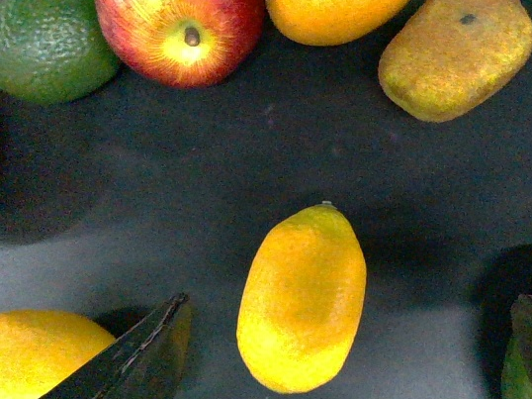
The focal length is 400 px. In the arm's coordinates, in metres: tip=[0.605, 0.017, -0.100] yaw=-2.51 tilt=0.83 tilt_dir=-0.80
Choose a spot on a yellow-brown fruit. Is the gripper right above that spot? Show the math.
Yellow-brown fruit: pixel (454, 47)
Spot straight below the gripper: (357, 321)
Gap right in the image ≈ 0.045 m
Gap up in the image ≈ 0.118 m
Image right, in the arm's axes = (cos(yaw), sin(yaw)) = (cos(-2.51), sin(-2.51)) = (-0.807, -0.590)
Image up, in the arm's axes = (-sin(yaw), cos(yaw)) = (0.590, -0.807)
Move = gap right · image right + gap up · image up = 0.045 · (-0.807, -0.590) + 0.118 · (0.590, -0.807) = (0.033, -0.122) m
Target = tip + move = (0.605, 0.017) + (0.033, -0.122) = (0.638, -0.105) m
Distance to move = √(0.033² + (-0.122)²) = 0.126 m
Lined up (within 0.02 m)? 0.126 ≥ 0.02, so no
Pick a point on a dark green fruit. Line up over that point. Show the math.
Dark green fruit: pixel (55, 38)
Spot straight below the gripper: (357, 321)
Gap right in the image ≈ -0.151 m
Gap up in the image ≈ 0.136 m
Image right, in the arm's axes = (cos(yaw), sin(yaw)) = (cos(-2.51), sin(-2.51)) = (-0.807, -0.590)
Image up, in the arm's axes = (-sin(yaw), cos(yaw)) = (0.590, -0.807)
Move = gap right · image right + gap up · image up = -0.151 · (-0.807, -0.590) + 0.136 · (0.590, -0.807) = (0.202, -0.021) m
Target = tip + move = (0.605, 0.017) + (0.202, -0.021) = (0.807, -0.004) m
Distance to move = √(0.202² + (-0.021)²) = 0.203 m
Lined up already (within 0.02 m)? 0.203 ≥ 0.02, so no
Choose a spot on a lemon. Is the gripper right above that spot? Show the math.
Lemon: pixel (303, 296)
Spot straight below the gripper: (357, 321)
Gap right in the image ≈ -0.021 m
Gap up in the image ≈ 0.008 m
Image right, in the arm's axes = (cos(yaw), sin(yaw)) = (cos(-2.51), sin(-2.51)) = (-0.807, -0.590)
Image up, in the arm's axes = (-sin(yaw), cos(yaw)) = (0.590, -0.807)
Move = gap right · image right + gap up · image up = -0.021 · (-0.807, -0.590) + 0.008 · (0.590, -0.807) = (0.022, 0.006) m
Target = tip + move = (0.605, 0.017) + (0.022, 0.006) = (0.627, 0.023) m
Distance to move = √(0.022² + 0.006²) = 0.023 m
Lined up (within 0.02 m)? 0.023 ≥ 0.02, so no
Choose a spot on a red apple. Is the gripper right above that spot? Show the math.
Red apple: pixel (180, 28)
Spot straight below the gripper: (357, 321)
Gap right in the image ≈ -0.078 m
Gap up in the image ≈ 0.126 m
Image right, in the arm's axes = (cos(yaw), sin(yaw)) = (cos(-2.51), sin(-2.51)) = (-0.807, -0.590)
Image up, in the arm's axes = (-sin(yaw), cos(yaw)) = (0.590, -0.807)
Move = gap right · image right + gap up · image up = -0.078 · (-0.807, -0.590) + 0.126 · (0.590, -0.807) = (0.137, -0.056) m
Target = tip + move = (0.605, 0.017) + (0.137, -0.056) = (0.742, -0.039) m
Distance to move = √(0.137² + (-0.056)²) = 0.148 m
Lined up (within 0.02 m)? 0.148 ≥ 0.02, so no
